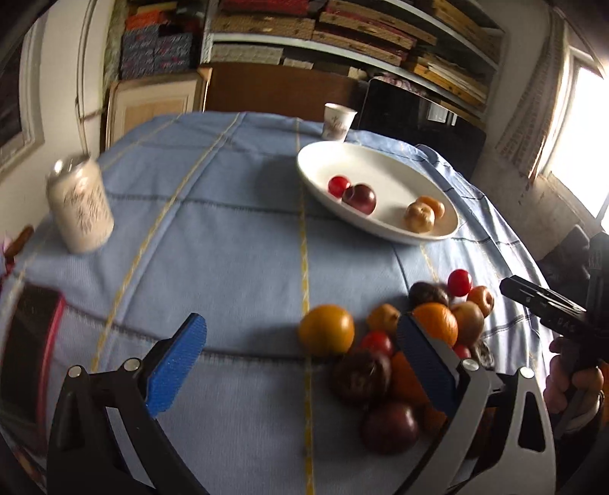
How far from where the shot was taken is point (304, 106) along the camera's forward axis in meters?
1.130

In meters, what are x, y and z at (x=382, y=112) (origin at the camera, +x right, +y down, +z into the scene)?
(0.440, -0.756, 1.101)

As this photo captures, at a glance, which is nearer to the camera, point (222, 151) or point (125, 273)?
point (125, 273)

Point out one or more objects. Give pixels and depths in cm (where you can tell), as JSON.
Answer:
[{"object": "white can", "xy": [80, 207]}, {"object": "red tomato", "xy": [338, 185], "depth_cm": 27.7}, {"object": "paper cup", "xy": [338, 121], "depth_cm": 45.6}, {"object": "white plate", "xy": [365, 160], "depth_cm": 40.3}, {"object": "dark plum", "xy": [360, 198], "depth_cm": 25.2}]

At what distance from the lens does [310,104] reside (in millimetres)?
1126

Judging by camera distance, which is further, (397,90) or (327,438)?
(397,90)

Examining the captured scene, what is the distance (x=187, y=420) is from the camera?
10.2cm

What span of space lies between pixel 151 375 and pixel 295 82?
1.356 meters

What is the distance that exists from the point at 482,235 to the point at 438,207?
0.155m

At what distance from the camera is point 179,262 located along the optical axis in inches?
7.37

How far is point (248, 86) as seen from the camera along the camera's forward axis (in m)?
1.021

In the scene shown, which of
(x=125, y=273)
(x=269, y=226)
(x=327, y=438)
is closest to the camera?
(x=327, y=438)

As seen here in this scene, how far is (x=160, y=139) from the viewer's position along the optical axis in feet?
1.176

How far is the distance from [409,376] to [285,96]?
132.9 cm

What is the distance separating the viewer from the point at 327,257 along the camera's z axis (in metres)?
0.229

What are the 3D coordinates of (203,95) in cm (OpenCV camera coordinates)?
(-52.6, -80.1, 96.1)

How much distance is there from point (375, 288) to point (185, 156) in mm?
340

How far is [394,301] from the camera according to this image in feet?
0.674
